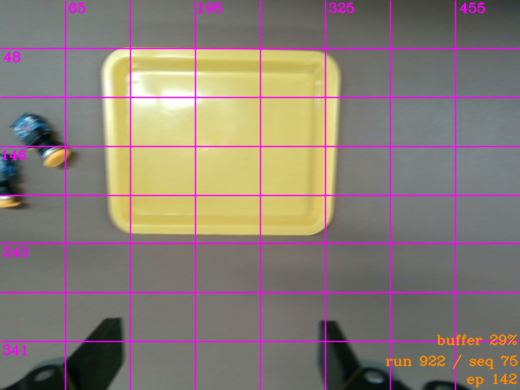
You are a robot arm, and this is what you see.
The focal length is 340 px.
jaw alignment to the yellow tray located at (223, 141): left by 2.0 centimetres / up by 11.8 centimetres
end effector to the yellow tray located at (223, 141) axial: 36.3 centimetres
